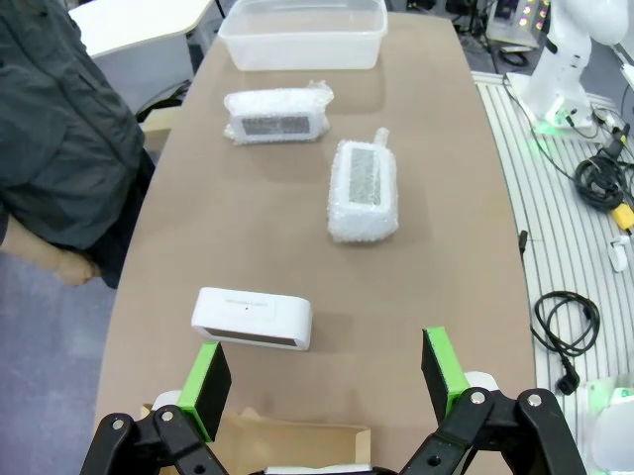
Looking through the camera, point (18,245) is about 513 millimetres away.
The segment joining point (99,345) and point (171,109) has a length of 1211 millimetres.
The distance from the camera to point (171,109) is 1648 millimetres.
Point (516,297) is at a depth of 449 millimetres.
The camera's distance to point (501,317) comes out to 439 millimetres.
